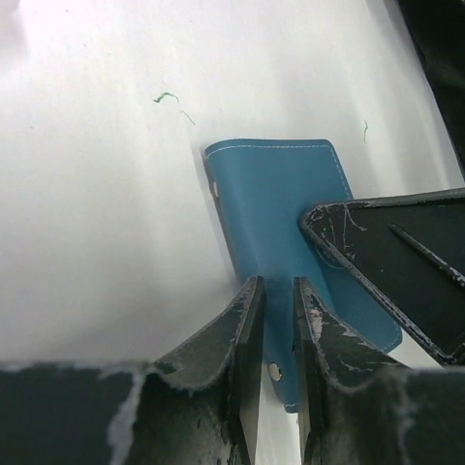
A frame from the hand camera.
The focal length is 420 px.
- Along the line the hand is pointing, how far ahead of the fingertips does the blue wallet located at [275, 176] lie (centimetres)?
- The forward offset of the blue wallet located at [275, 176] from the gripper's fingertips along the approach axis is 4.9 centimetres.
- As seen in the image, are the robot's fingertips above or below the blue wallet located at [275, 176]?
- The robot's fingertips appear below the blue wallet located at [275, 176] in the image.
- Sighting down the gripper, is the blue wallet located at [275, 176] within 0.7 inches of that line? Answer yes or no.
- yes
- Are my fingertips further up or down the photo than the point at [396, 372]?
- In the photo, the fingertips appear further up.
